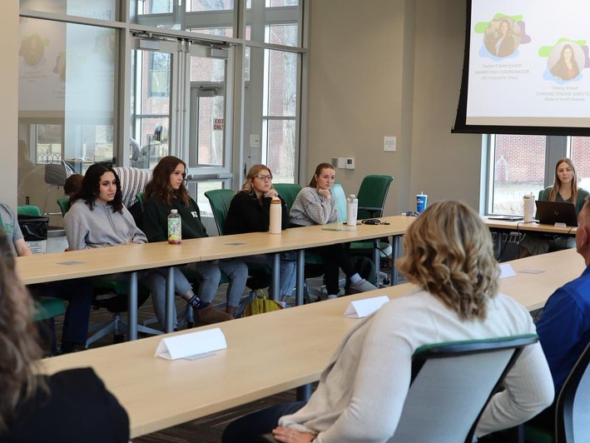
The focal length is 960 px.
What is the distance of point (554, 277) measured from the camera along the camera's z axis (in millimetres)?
4862

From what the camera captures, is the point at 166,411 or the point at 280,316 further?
the point at 280,316

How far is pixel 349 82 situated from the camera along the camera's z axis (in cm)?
1039

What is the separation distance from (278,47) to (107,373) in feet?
26.3

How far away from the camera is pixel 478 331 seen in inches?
90.3

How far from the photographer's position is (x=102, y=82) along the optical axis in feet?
27.6

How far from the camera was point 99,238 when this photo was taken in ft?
19.1

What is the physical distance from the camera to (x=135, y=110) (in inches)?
344

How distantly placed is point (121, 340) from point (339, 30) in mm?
5398

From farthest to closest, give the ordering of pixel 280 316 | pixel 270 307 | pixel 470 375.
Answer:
pixel 270 307, pixel 280 316, pixel 470 375

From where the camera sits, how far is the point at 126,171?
7.31 m

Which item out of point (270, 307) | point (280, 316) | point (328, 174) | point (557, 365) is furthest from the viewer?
point (328, 174)

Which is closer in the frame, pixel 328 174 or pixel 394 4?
pixel 328 174

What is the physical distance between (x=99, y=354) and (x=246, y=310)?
12.9 ft

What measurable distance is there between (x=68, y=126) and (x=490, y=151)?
4.51 m

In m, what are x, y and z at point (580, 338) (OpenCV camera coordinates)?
(0.90, 0.37, 3.02)

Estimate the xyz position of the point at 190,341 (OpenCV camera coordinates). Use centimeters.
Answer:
(-32, 37, 291)

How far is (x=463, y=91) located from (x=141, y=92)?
313cm

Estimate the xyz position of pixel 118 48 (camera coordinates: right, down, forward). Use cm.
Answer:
(-158, -154, 850)

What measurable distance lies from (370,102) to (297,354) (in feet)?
24.8

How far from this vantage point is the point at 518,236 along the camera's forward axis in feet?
29.8

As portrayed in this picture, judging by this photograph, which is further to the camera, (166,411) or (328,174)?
(328,174)

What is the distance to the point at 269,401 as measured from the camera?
194 inches
